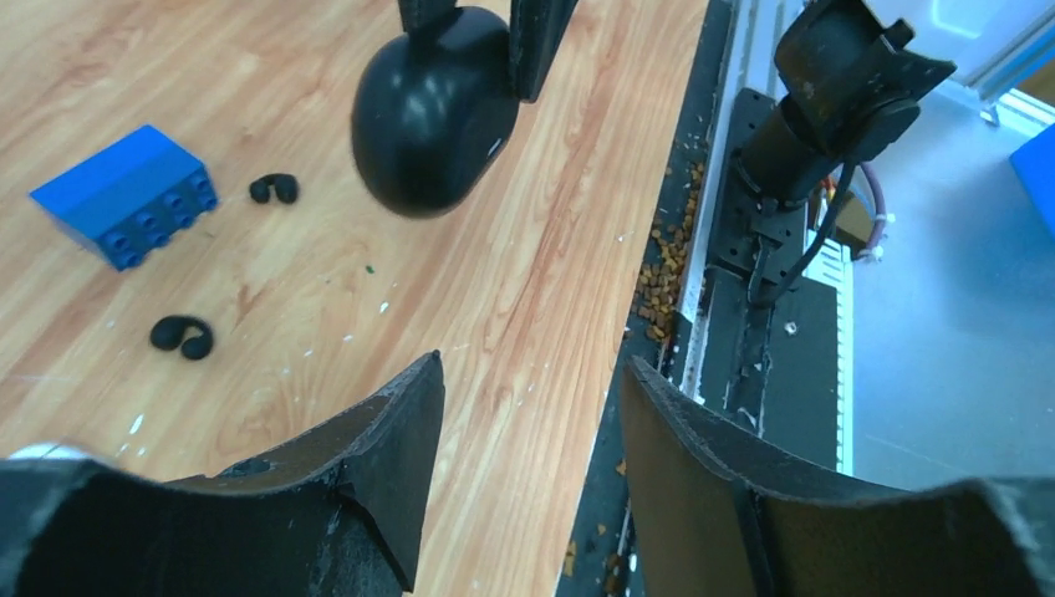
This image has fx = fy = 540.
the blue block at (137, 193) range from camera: 26 cm
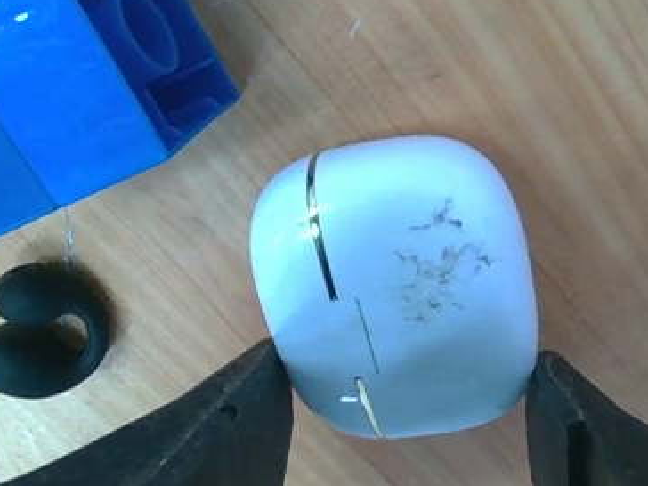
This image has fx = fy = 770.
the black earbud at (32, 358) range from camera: 15 cm
